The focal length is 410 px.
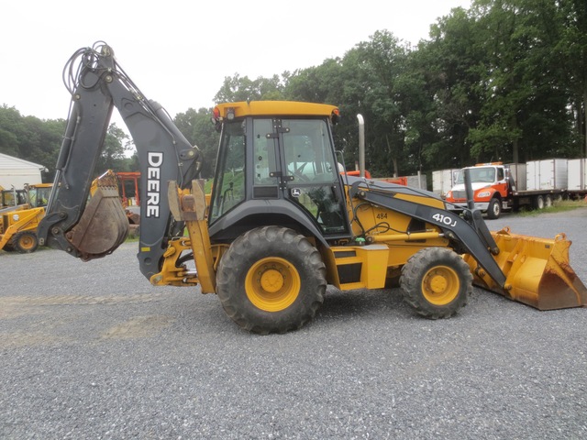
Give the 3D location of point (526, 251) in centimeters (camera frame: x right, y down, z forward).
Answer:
(285, 39, 506)

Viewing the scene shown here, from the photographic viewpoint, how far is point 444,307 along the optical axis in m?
4.58

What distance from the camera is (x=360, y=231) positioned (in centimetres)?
496

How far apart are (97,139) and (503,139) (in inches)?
1220

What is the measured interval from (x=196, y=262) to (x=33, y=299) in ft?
12.2

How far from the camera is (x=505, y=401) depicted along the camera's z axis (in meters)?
2.84

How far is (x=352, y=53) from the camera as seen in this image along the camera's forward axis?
38156 millimetres

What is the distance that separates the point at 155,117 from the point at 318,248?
233 centimetres

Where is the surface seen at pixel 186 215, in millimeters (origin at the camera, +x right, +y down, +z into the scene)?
(-1095, -42, 4234)

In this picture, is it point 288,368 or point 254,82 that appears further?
point 254,82

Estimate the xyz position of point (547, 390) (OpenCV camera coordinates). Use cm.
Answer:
(182, 122, 296)

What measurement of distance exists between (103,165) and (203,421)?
59.2 m

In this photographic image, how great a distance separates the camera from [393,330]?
4273mm

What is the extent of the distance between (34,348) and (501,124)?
3221 centimetres

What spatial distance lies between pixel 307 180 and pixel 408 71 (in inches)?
1379

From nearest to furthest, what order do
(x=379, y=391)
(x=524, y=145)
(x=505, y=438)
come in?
(x=505, y=438)
(x=379, y=391)
(x=524, y=145)

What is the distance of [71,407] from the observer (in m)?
2.94

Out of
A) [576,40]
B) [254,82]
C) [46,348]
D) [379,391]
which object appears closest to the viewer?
[379,391]

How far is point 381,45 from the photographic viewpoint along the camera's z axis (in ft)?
119

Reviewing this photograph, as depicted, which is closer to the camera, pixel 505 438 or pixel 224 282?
pixel 505 438

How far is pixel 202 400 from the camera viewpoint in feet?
9.81

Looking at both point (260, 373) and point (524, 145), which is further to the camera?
point (524, 145)

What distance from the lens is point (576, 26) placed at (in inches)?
1033
